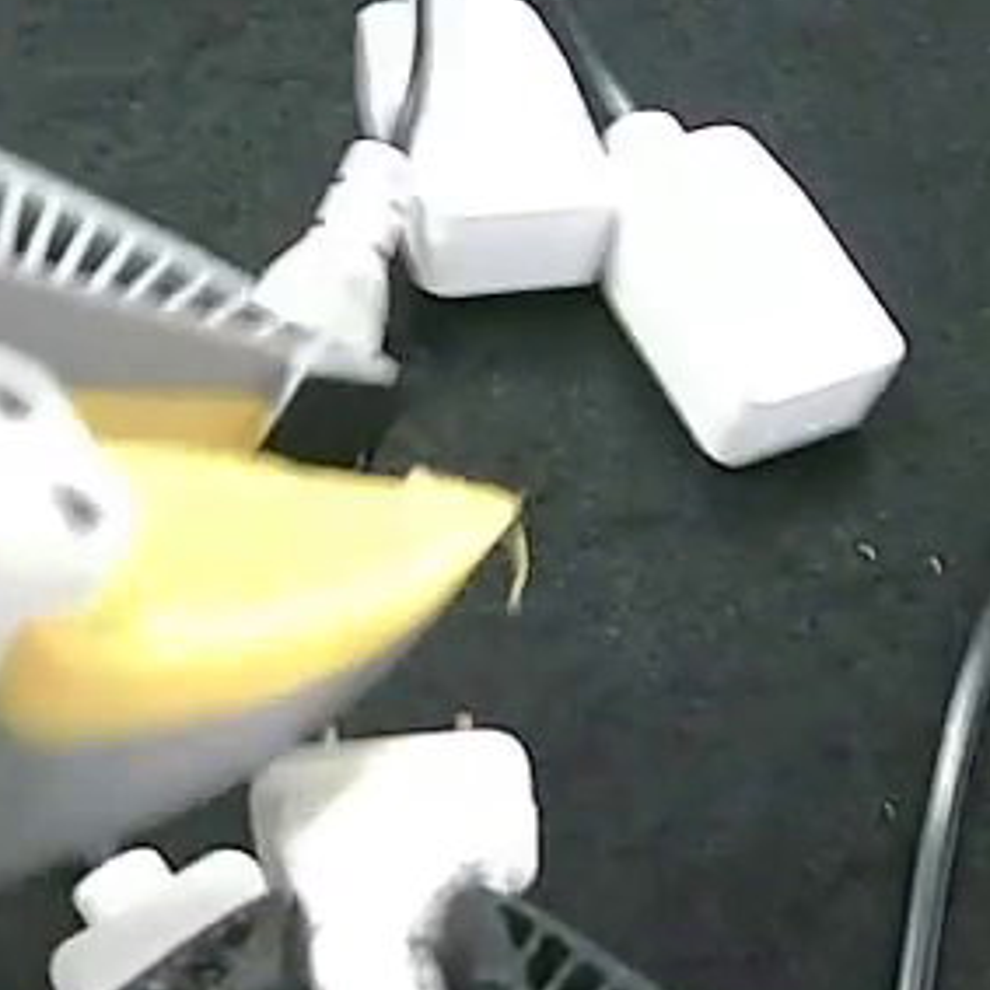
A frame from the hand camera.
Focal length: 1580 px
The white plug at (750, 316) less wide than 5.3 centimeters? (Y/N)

Y

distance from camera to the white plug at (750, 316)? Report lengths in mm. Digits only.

232

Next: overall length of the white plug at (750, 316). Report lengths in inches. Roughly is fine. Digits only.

2

